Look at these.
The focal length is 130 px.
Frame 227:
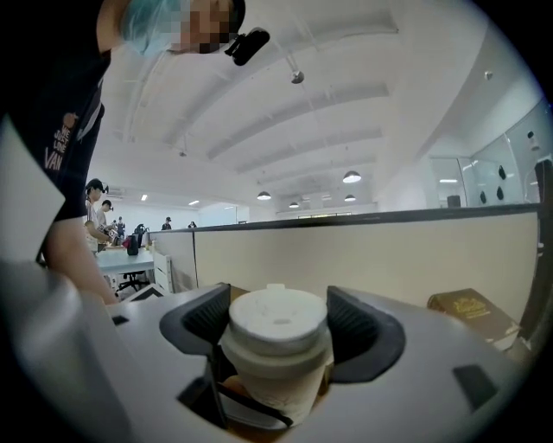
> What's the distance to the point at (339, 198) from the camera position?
The depth is 559 cm.
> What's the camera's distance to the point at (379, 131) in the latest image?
Around 261 cm.
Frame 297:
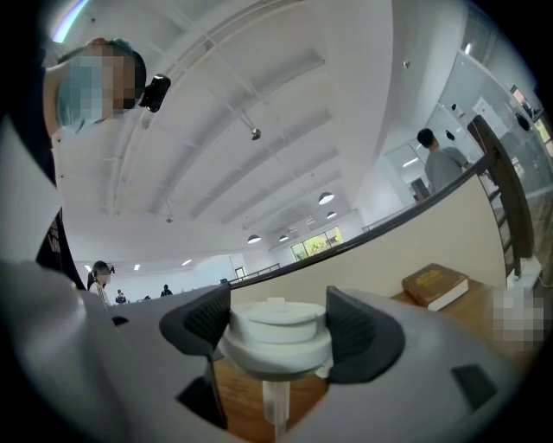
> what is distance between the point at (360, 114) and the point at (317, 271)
Straight line: 258 cm.
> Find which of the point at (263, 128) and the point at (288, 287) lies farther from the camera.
The point at (263, 128) is further.
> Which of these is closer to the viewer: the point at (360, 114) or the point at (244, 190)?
the point at (360, 114)
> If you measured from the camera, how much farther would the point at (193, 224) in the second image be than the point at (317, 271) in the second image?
395 cm, approximately.
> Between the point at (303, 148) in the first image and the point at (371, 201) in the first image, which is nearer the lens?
The point at (303, 148) in the first image is closer to the camera.
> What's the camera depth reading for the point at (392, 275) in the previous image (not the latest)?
It's about 27 cm away.
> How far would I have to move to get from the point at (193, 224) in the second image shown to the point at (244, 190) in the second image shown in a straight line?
It comes to 252 cm.
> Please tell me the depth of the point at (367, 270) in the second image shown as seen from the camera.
Looks like 46 cm.
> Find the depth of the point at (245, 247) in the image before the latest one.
The camera is 52 cm from the point at (245, 247) in the image before the latest one.
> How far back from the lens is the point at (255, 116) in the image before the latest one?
259 cm or so.
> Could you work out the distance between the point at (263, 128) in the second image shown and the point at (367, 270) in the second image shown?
Roughly 317 cm in a straight line.
